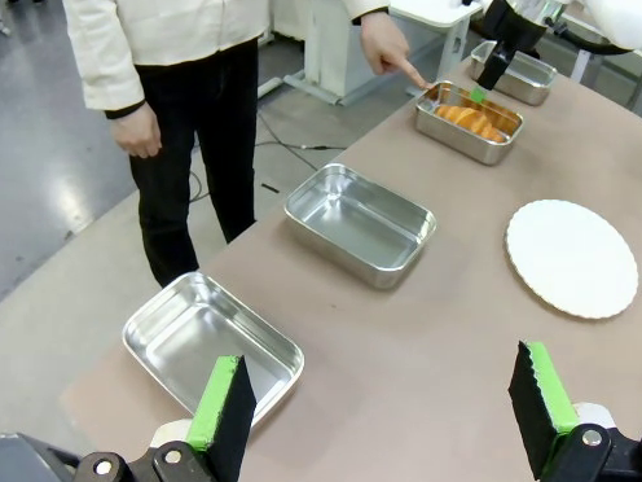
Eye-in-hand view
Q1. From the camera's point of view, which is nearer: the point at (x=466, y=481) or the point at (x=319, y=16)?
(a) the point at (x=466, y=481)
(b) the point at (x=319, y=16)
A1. a

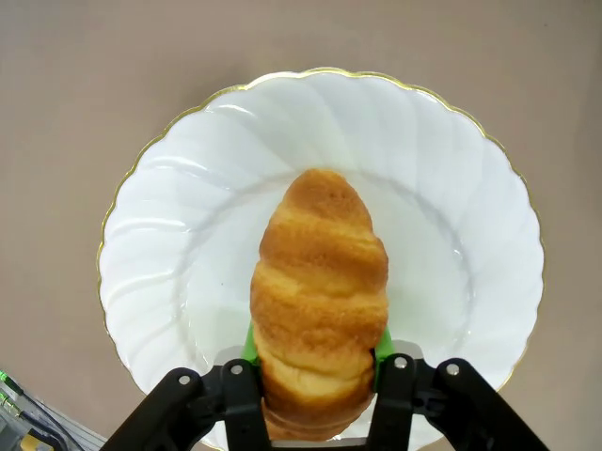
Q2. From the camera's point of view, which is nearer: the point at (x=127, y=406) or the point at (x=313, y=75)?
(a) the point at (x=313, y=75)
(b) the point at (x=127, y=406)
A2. a

